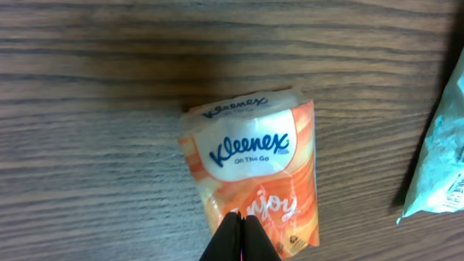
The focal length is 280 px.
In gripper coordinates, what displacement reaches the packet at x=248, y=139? Right: 2 millimetres; up: 27 millimetres; forward: 14 millimetres.
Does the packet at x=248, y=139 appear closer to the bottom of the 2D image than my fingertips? No.
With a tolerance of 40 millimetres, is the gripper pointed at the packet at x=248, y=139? Yes.
